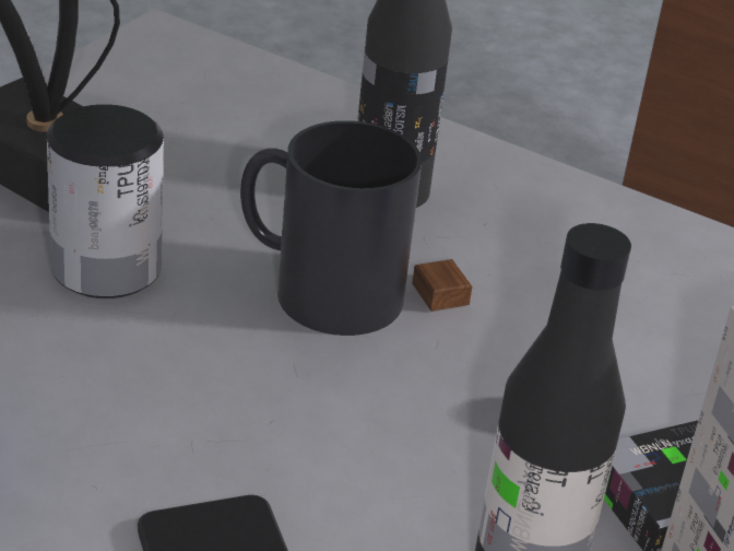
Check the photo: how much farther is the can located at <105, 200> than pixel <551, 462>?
About 8.8 inches further away.
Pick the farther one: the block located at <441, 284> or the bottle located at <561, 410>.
The block, by depth.
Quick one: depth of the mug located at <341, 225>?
It's roughly 37.8 inches from the lens.
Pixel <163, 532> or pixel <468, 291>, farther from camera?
Pixel <468, 291> is more distant.
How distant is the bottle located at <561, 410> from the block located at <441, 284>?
Looks like 12.2 inches.
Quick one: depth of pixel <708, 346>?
About 40.8 inches.
